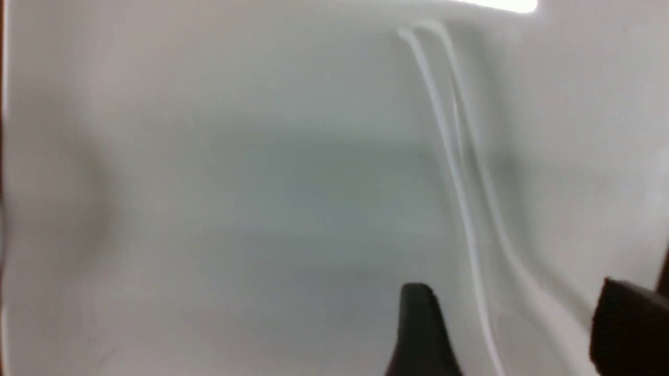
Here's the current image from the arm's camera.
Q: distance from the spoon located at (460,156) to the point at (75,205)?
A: Approximately 6.0 inches.
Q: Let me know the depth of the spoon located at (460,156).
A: Approximately 7.2 inches.
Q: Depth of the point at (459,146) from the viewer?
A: Approximately 7.2 inches.
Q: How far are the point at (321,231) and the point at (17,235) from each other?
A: Approximately 4.6 inches.
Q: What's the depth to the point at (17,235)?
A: Approximately 7.1 inches.
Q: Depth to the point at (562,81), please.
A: Approximately 6.9 inches.
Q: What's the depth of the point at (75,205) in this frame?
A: Approximately 7.5 inches.
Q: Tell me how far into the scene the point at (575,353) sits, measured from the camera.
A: Approximately 7.8 inches.
